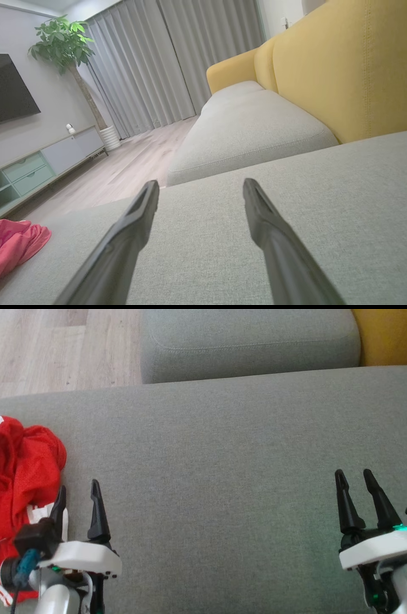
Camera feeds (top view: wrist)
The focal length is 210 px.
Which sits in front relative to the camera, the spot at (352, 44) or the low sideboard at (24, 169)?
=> The spot at (352, 44)
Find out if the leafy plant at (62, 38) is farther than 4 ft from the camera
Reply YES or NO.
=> YES
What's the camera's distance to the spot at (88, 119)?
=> 11.5 ft
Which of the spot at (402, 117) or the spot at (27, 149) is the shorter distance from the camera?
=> The spot at (402, 117)
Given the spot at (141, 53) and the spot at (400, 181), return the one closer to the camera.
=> The spot at (400, 181)
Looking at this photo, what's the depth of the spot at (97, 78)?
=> 12.7 ft
